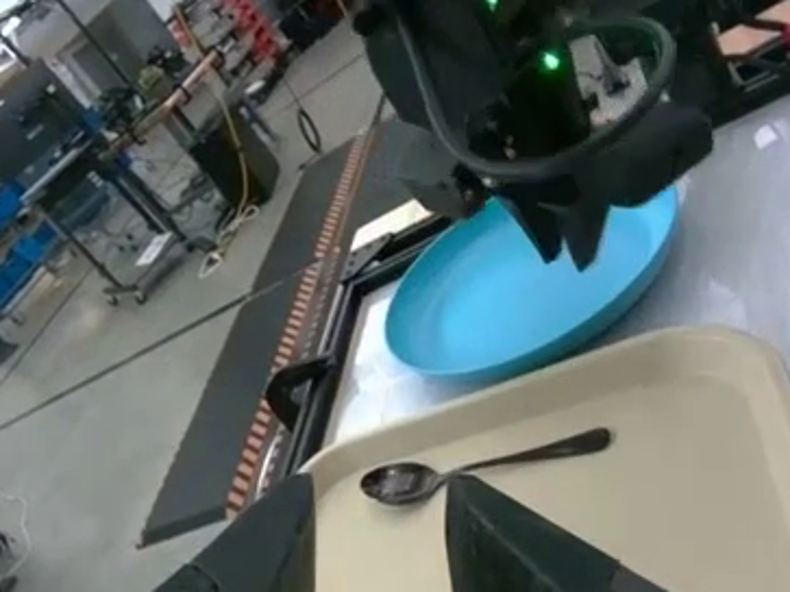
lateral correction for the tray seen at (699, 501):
right
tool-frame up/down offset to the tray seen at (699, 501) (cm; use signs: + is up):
-12.8
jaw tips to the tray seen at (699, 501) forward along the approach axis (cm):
22.6
